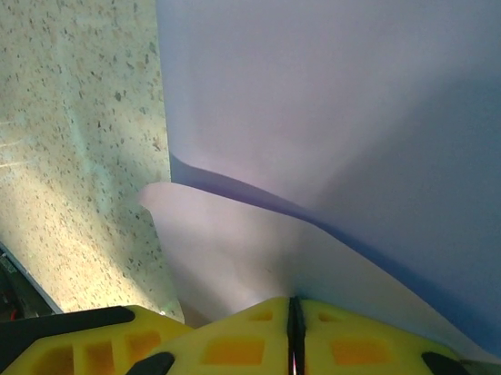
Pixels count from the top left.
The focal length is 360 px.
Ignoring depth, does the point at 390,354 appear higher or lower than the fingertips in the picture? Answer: lower
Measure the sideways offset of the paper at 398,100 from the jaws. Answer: right: 0.016 meters
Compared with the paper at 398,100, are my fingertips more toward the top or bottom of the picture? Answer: bottom
